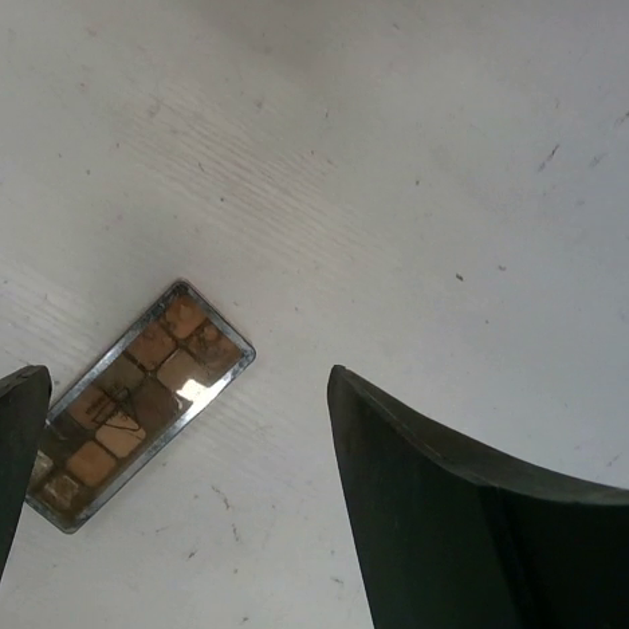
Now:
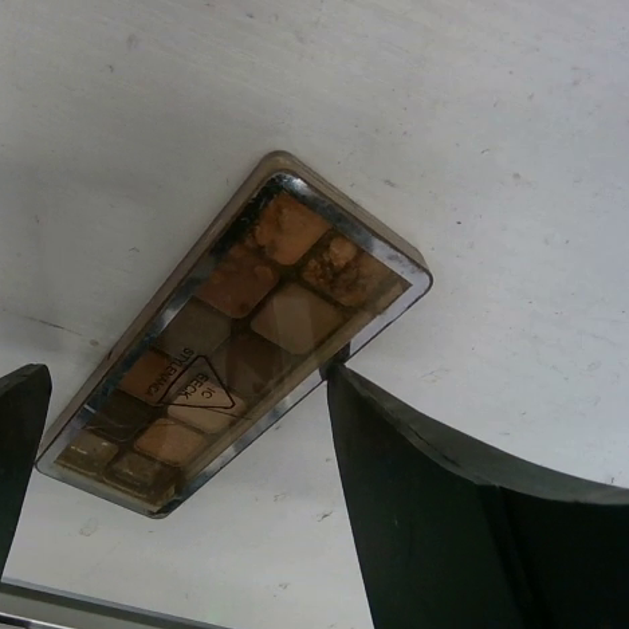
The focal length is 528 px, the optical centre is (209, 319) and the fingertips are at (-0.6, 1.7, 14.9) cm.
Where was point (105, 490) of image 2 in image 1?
[33, 505]
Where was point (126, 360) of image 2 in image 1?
[78, 387]
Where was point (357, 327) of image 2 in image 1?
[214, 381]
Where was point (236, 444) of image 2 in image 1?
[133, 466]
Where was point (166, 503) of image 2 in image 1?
[77, 520]
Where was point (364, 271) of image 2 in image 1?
[221, 347]
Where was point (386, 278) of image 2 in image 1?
[233, 352]
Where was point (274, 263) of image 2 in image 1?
[174, 336]
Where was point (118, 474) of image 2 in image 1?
[46, 494]
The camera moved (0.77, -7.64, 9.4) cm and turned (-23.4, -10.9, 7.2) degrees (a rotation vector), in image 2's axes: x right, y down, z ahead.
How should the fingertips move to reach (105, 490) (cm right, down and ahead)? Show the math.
Match in image 1: (33, 505)
Lens distortion: small
With the camera's turn undone = (33, 505) rotated by (23.4, 10.9, -7.2) degrees = (156, 292)
Disparity in y = 292 - 490 = -198 px
Pixels from centre = 292 - 319 = -27 px
Depth = (focal length * move down - pixels from centre * move ahead) / disparity = (528 * (-7.64) - (-27) * 9.4) / (-198) = (-4033.92 - (-253.8)) / (-198) = -3780.12 / (-198) = 19.1 cm
Right of the camera = (x - centre x) * depth / focal length = (105 - 209) * 19.1 / 528 = -3.8 cm
Down from the camera = (y - centre y) * depth / focal length = (490 - 319) * 19.1 / 528 = 6.2 cm
Offset = (right, down, depth) - fingertips = (-3.8, 6.2, 19.1) - (-0.6, 1.7, 14.9) = (-3.2, 4.5, 4.2) cm
Would closing now pinch that exact spot? no
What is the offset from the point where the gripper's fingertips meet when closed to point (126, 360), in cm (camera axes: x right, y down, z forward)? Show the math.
Match in image 1: (78, 387)
Lens distortion: small
With the camera's turn undone = (78, 387) rotated by (23.4, 10.9, -7.2) degrees = (176, 178)
Disparity in y = 178 - 360 = -182 px
Pixels from centre = 178 - 319 = -141 px
Depth = (focal length * move down - pixels from centre * move ahead) / disparity = (528 * (-7.64) - (-141) * 9.4) / (-182) = (-4033.92 - (-1325.4)) / (-182) = -2708.52 / (-182) = 14.9 cm
Right of the camera = (x - centre x) * depth / focal length = (126 - 209) * 14.9 / 528 = -2.3 cm
Down from the camera = (y - centre y) * depth / focal length = (360 - 319) * 14.9 / 528 = 1.2 cm
Offset = (right, down, depth) - fingertips = (-2.3, 1.2, 14.9) - (-0.6, 1.7, 14.9) = (-1.7, -0.5, 0.0) cm
Would closing now pinch that exact spot? yes
